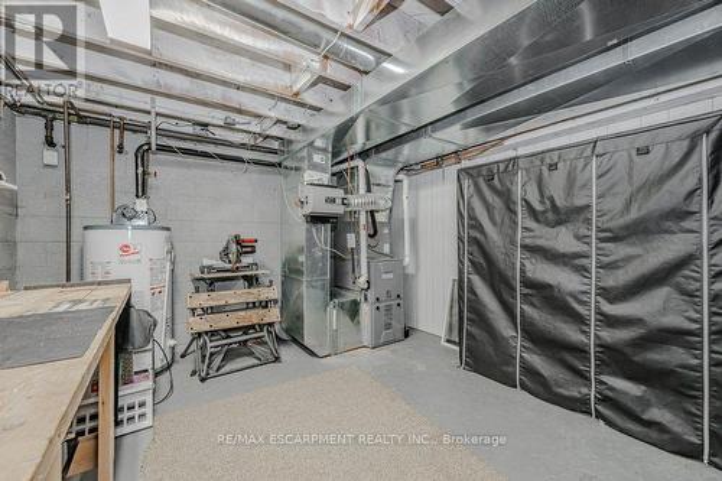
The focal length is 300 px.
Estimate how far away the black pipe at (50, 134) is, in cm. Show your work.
Endpoints: (47, 116), (51, 147)
Actual size ≈ 29.0 cm
Size in pixels = sqrt((51 - 47)^2 + (147 - 116)^2) = 31 px
Depth = focal length * actual size / size in pixels = 300 * 29.0 / 31 = 280.6 cm
